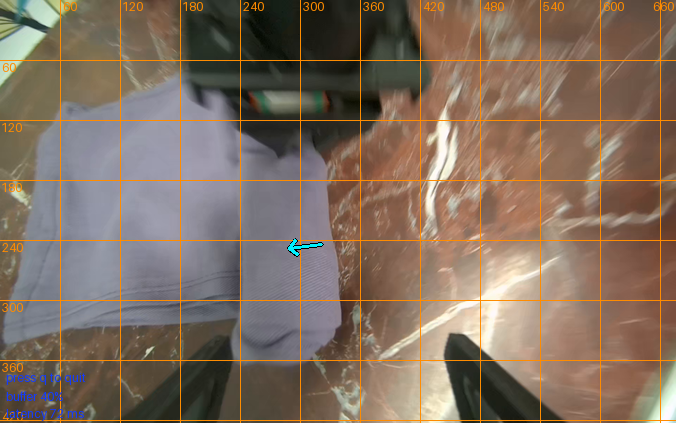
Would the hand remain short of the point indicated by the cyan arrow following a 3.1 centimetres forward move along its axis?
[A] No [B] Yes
B
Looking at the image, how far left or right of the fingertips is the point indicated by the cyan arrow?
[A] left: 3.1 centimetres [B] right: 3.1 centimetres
A
